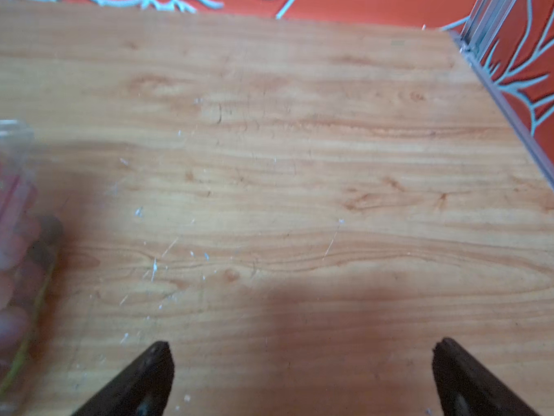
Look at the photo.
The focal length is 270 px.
- How far away does point column 435, row 395 sit from the point where this was shot in millimetres?
- About 139 mm.
- How far into the scene is point column 390, row 24, counting from the camera in millimetres?
- About 411 mm.
- What's the depth of point column 183, row 404 in this frame in millimetres?
- About 141 mm.
- Judge whether point column 134, row 291 lies more than 80 mm away from the camera. Answer yes or no.
- Yes.
